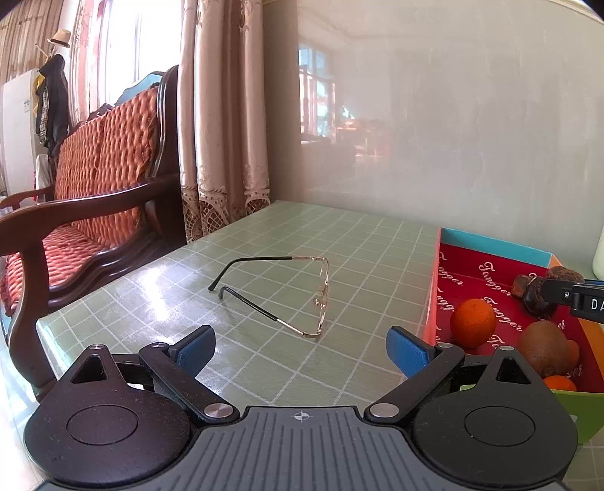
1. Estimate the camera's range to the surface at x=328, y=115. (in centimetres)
About 53.9 centimetres.
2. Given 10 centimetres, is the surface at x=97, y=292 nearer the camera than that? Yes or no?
no
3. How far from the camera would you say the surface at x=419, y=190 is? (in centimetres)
Estimated at 50.6 centimetres.
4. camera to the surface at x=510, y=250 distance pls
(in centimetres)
The depth is 27.3 centimetres.
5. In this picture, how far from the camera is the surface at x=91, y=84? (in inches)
Maybe 43.2 inches.
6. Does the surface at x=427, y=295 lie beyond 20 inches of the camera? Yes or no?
no
